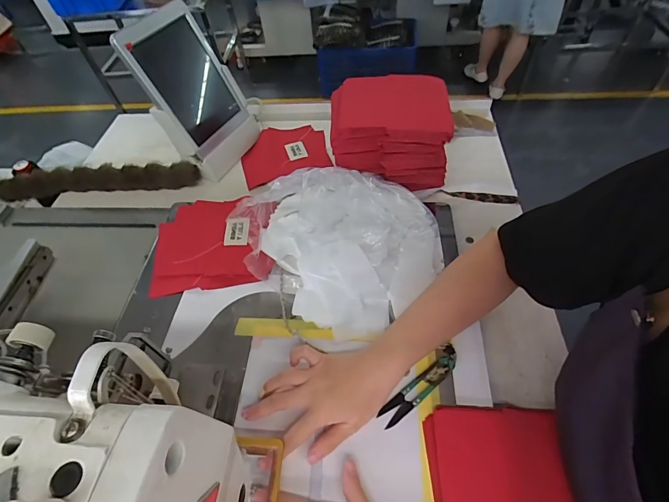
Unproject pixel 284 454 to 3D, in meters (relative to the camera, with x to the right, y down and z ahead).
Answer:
(-0.050, 0.202, 0.363)

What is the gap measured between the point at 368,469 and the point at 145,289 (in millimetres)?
362

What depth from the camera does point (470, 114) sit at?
2.475 ft

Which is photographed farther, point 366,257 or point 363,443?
point 366,257

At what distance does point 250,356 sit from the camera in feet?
1.460

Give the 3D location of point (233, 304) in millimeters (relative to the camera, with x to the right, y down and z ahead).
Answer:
(-135, 71, 487)

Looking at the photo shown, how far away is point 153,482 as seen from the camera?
0.154m

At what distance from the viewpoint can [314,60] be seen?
8.712 feet

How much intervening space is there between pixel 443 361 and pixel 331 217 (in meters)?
0.238

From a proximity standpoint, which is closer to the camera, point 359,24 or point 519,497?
point 519,497

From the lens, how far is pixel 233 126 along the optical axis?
67.6 cm

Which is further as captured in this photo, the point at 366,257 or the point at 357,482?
the point at 366,257

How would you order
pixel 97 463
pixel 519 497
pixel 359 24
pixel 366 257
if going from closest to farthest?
pixel 97 463, pixel 519 497, pixel 366 257, pixel 359 24

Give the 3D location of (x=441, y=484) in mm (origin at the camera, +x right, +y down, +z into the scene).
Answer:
(105, 229, 359)

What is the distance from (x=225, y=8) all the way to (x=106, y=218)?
2.280 metres

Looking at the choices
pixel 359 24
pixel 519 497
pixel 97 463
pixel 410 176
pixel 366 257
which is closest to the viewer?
pixel 97 463

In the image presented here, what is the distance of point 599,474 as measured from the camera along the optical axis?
261 mm

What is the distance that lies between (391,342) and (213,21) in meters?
2.626

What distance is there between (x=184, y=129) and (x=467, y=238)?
19.12 inches

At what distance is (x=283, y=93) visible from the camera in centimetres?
248.6

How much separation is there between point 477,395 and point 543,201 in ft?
6.849

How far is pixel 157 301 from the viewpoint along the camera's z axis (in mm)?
496

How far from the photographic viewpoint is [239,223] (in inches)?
21.71
